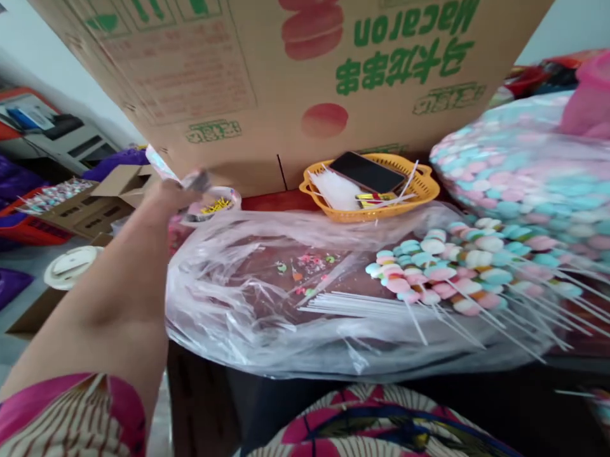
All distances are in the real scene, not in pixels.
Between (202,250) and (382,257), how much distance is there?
31.0cm

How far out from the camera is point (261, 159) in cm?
45.8

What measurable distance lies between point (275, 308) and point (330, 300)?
0.303ft

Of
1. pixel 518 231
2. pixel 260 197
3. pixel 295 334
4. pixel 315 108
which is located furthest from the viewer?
pixel 260 197

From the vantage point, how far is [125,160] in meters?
1.557

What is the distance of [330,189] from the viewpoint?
462mm

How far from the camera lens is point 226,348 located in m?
0.262

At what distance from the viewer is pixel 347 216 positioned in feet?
1.497

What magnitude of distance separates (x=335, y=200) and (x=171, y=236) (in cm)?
35.7

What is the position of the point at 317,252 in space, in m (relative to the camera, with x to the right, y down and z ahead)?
(0.023, 0.063, 0.404)

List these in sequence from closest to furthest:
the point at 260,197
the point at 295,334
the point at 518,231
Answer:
1. the point at 295,334
2. the point at 518,231
3. the point at 260,197

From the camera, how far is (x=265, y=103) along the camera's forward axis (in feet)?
1.202

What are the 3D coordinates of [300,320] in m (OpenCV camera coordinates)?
(-0.008, 0.192, 0.318)

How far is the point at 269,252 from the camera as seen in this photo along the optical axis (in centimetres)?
40.5

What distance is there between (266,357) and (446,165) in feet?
1.759

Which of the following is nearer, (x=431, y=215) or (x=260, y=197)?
(x=431, y=215)

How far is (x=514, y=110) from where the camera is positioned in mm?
466

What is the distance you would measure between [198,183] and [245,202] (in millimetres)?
153

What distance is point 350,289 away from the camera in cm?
35.2

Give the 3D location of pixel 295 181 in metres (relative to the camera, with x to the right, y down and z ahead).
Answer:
(-0.027, -0.167, 0.546)

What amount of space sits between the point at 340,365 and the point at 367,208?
0.347 metres

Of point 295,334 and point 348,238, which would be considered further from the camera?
point 348,238
